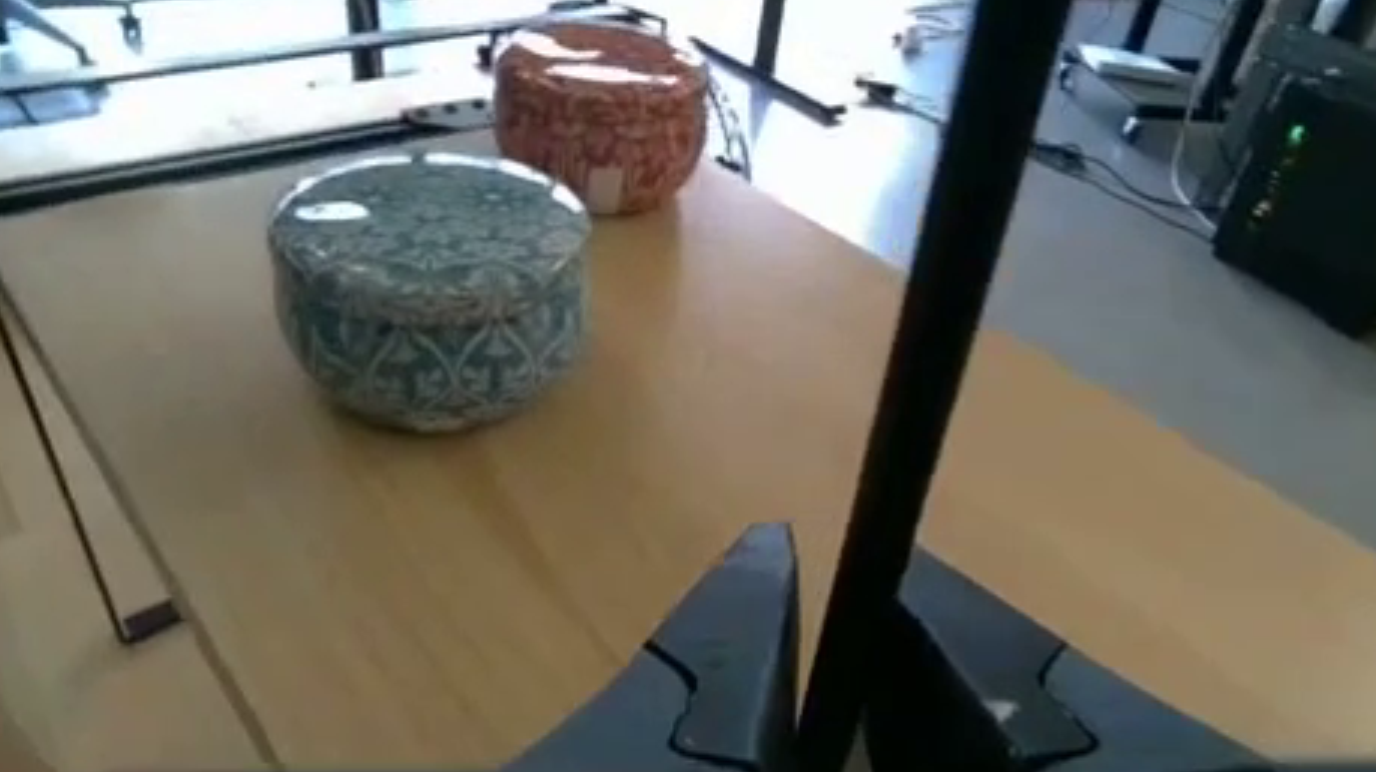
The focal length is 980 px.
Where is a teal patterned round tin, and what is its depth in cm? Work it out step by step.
Position in the image: (428, 241)
Opposite edges: (274, 292), (584, 292)
Size in the image = 584 - 274 = 310 px
Real size ≈ 5.8 cm
Depth = focal length * real size / size in the image = 980 * 5.8 / 310 = 18.3 cm
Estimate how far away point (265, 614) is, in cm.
15.8
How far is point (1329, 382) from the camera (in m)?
2.209
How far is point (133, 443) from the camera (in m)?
0.184
